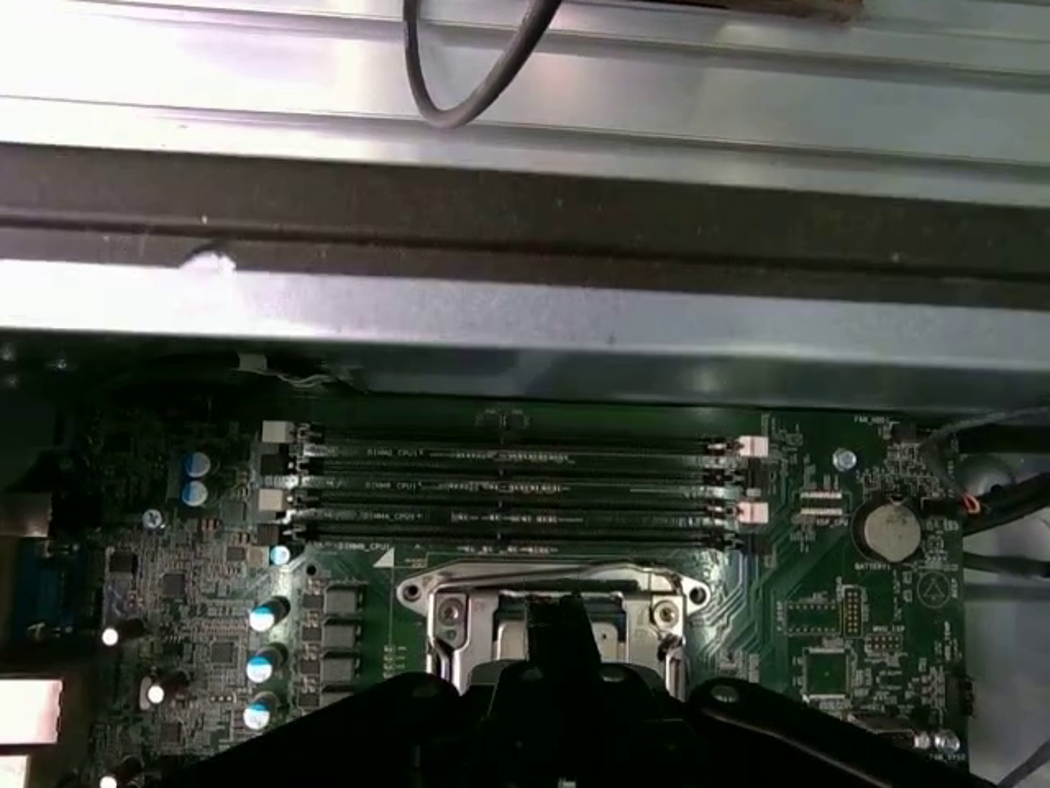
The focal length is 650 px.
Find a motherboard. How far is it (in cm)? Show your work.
Pixel: (301, 549)
Opposite edges: (99, 591), (960, 567)
Size in the image = sqrt((960 - 99)^2 + (591 - 567)^2) = 861 px
True size: about 29.1 cm
Distance from the camera = focal length * true size / size in the image = 650 * 29.1 / 861 = 22.0 cm
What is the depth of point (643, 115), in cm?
25.7
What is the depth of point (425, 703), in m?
0.11
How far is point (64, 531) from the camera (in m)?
0.19
